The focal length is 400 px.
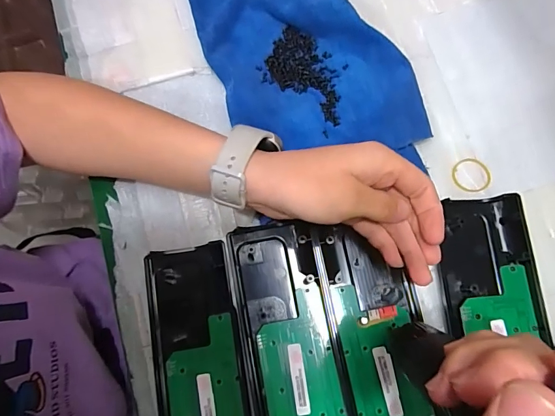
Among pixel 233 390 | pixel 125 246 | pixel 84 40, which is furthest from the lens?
pixel 84 40

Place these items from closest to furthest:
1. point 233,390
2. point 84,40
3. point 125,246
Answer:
point 233,390 → point 125,246 → point 84,40

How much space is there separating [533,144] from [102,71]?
0.39 metres

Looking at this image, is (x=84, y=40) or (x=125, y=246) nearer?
(x=125, y=246)

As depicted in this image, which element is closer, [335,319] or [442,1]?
[335,319]

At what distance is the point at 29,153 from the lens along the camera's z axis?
0.31 metres

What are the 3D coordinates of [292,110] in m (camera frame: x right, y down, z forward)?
(0.013, -0.085, 0.347)

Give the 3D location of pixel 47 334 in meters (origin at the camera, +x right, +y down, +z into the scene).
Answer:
(-0.152, 0.084, 0.266)

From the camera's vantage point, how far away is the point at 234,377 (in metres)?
0.29

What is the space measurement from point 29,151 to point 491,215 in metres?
0.37

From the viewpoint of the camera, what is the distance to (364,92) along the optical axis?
348 mm

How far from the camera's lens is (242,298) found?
318mm

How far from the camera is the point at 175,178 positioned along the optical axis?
0.959 feet

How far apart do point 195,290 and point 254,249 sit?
0.06 m

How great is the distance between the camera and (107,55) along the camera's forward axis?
367 millimetres

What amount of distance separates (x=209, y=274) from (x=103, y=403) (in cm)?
12.2

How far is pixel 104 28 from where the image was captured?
37.2 cm

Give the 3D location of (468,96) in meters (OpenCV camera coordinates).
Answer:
(0.168, -0.098, 0.351)

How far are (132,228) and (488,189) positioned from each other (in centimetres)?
29.5

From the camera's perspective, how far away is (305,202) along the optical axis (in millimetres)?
244

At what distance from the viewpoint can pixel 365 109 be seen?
34.4 centimetres

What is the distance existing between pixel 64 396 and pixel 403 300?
0.25m

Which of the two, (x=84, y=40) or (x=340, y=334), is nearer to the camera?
(x=340, y=334)
